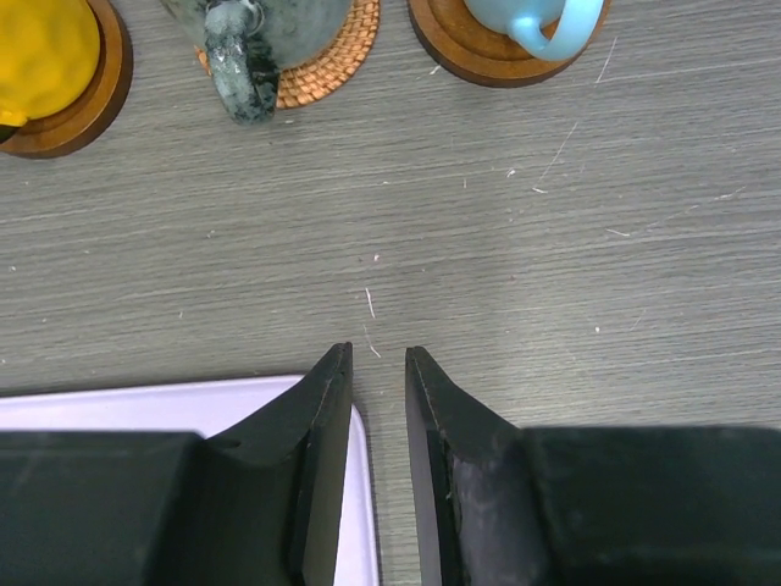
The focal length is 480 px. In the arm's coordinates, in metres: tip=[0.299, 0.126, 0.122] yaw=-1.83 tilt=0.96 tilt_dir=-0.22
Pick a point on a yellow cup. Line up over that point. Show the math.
Yellow cup: pixel (50, 37)
Going straight down, the gripper lands at: (392, 349)
Offset right in the picture ≈ -0.161 m
Offset up in the picture ≈ 0.149 m
Picture right, in the arm's axes = (cos(yaw), sin(yaw)) = (cos(-1.83), sin(-1.83)) = (-0.256, -0.967)
Picture up, in the arm's axes = (-sin(yaw), cos(yaw)) = (0.967, -0.256)
Move = offset right * picture right + offset up * picture up = -0.161 * (-0.256, -0.967) + 0.149 * (0.967, -0.256) = (0.185, 0.118) m
Target = tip + move = (0.299, 0.126) + (0.185, 0.118) = (0.484, 0.244) m
Distance to move = sqrt(0.185^2 + 0.118^2) = 0.219 m
Already lined up (within 0.02 m)? 0.219 >= 0.02, so no
